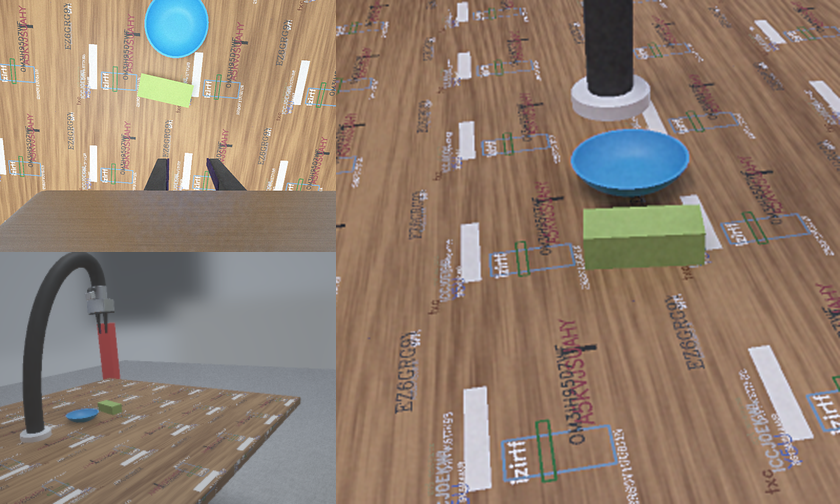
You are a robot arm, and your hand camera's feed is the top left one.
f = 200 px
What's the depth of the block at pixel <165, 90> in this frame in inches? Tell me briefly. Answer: 14.9 in, roughly.
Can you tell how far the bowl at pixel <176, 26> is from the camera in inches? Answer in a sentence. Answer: The depth is 15.0 in.
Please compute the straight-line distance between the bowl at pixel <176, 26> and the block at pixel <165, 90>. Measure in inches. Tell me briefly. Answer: roughly 4.8 in
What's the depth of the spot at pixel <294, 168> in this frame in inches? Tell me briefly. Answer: About 17.3 in.
